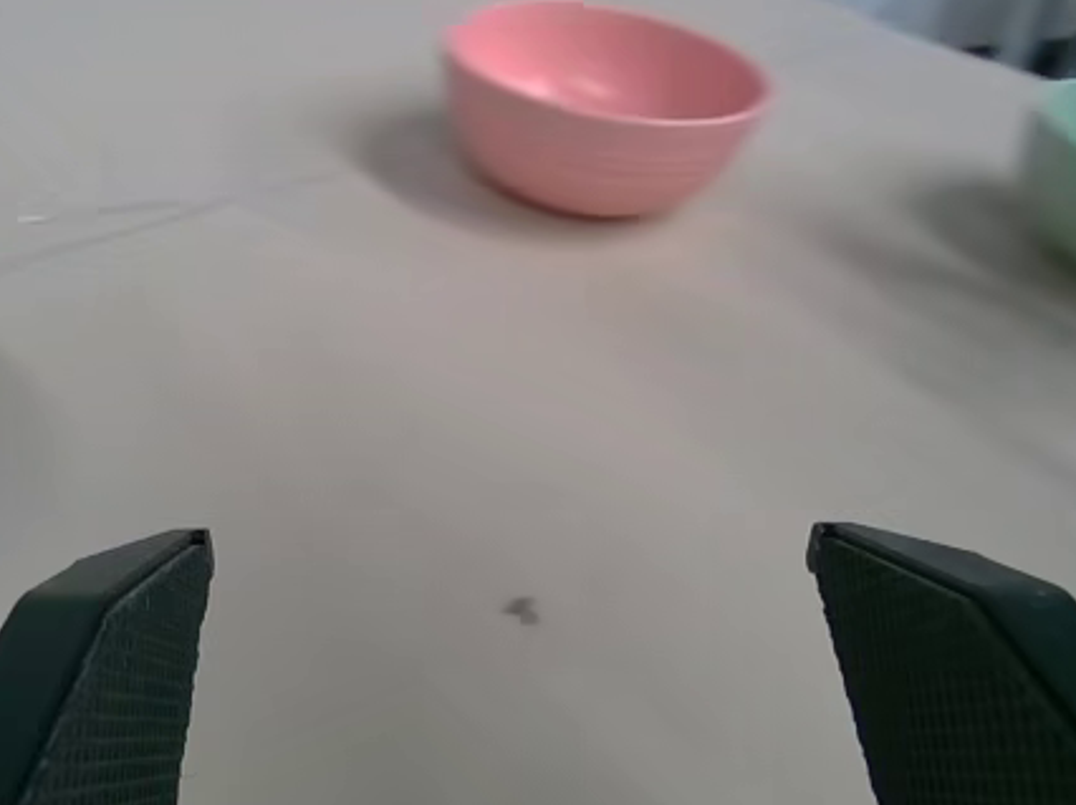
Operator: What would you say the width of the pink bowl at pixel (582, 147) is?
A) 11.4 cm
B) 2.8 cm
C) 5.7 cm
Robot: A
Operator: How far away from the viewer does the pink bowl at pixel (582, 147) sit?
A) 25.8 cm
B) 36.7 cm
Robot: B
